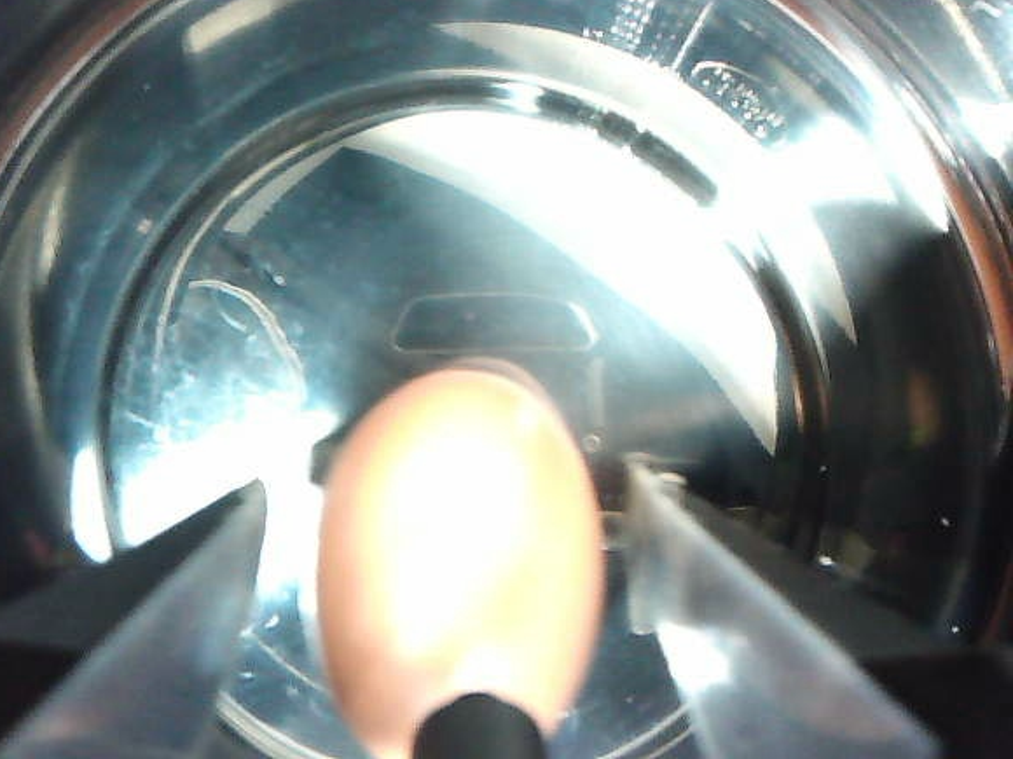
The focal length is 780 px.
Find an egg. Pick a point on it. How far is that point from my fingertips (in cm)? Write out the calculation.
Where the fingertips would meet: pixel (467, 489), depth ≈ 13.4 cm
Egg: pixel (458, 560), depth ≈ 9.8 cm
Ahead = object depth - fingertip depth = 9.8 - 13.4 = -3.6 cm
Right of the fingertips ≈ -0.1 cm
Down from the fingertips ≈ 0.2 cm
Total distance = sqrt(ahead^2 + right^2 + down^2) = sqrt((-3.6)^2 + (-0.1)^2 + 0.2^2) = 3.6 cm
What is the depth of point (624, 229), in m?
0.145
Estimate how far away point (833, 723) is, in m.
0.075
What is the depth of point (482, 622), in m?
0.095
